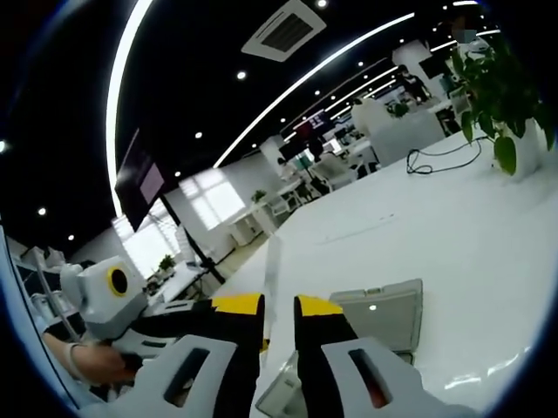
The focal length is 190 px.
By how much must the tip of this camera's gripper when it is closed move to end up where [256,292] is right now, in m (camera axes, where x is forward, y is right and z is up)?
(0.422, -0.076, -0.189)

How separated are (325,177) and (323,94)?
3.75m

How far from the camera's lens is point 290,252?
690mm

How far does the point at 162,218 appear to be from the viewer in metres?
4.17

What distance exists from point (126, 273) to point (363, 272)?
0.40 metres

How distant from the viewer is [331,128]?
96.77 inches

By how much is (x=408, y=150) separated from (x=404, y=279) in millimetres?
892

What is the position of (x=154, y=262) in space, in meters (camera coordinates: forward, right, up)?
(3.684, -3.058, -1.207)

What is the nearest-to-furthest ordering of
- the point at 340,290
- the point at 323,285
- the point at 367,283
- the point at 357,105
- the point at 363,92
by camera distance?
the point at 367,283 < the point at 340,290 < the point at 323,285 < the point at 357,105 < the point at 363,92

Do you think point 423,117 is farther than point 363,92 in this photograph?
No

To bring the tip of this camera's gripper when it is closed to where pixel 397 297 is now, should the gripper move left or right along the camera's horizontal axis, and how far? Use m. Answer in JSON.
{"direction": "right", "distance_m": 0.167}

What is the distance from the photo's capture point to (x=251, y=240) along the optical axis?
479.7cm

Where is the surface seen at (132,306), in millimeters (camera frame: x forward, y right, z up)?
(119, -141, -90)

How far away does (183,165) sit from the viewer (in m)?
4.41

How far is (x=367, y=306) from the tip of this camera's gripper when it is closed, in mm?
187

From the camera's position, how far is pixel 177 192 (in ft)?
14.95

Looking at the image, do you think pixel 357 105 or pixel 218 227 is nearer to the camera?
pixel 357 105

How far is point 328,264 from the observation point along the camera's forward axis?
462 mm

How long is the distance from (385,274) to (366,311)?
10.4 centimetres

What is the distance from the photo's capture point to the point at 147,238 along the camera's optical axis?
3.77m

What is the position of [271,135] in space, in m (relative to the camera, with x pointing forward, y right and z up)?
(5.508, -0.246, 2.482)

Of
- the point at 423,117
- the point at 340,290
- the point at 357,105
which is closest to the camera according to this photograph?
the point at 340,290

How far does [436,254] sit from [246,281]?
0.63 metres

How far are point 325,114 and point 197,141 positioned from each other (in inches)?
119.19

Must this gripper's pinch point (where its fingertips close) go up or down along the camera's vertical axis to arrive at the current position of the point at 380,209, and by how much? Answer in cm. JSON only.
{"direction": "up", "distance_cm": 7.5}

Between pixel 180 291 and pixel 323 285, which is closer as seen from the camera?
pixel 323 285

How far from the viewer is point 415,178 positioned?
53.7 centimetres
